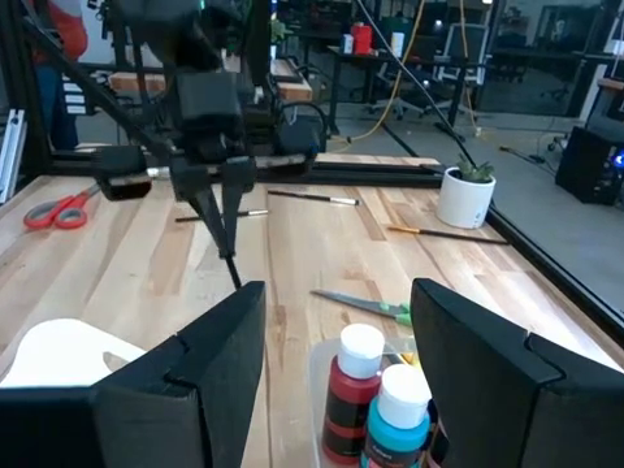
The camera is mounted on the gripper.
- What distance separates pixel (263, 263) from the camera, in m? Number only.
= 0.514
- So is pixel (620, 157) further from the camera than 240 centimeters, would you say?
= yes
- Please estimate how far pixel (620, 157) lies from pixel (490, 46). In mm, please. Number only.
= 2139
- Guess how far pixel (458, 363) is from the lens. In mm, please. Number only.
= 82
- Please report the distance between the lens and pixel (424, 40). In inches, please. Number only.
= 168.8
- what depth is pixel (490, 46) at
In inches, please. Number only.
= 179.0
